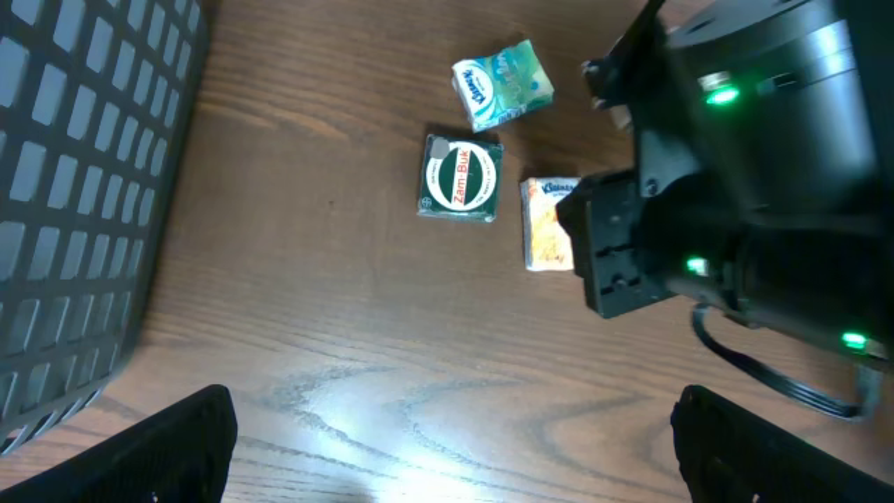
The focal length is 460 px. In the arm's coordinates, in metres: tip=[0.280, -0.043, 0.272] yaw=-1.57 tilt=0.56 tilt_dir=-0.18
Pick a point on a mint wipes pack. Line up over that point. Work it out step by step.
Mint wipes pack: pixel (500, 83)
Where the gripper would land: (410, 325)
Offset right in the image ≈ 0.065 m
Offset up in the image ≈ 0.192 m
Image right, in the arm's axes = (cos(yaw), sin(yaw)) = (cos(-1.57), sin(-1.57)) = (0.001, -1.000)
Image up, in the arm's axes = (-sin(yaw), cos(yaw)) = (1.000, 0.001)
Move = offset right × image right + offset up × image up = 0.065 × (0.001, -1.000) + 0.192 × (1.000, 0.001) = (0.192, -0.065) m
New position = tip + move = (0.280, -0.043) + (0.192, -0.065) = (0.472, -0.108) m
Length of the move = √(0.192² + (-0.065)²) = 0.203 m
Lined up already (within 0.02 m)? 0.203 ≥ 0.02, so no
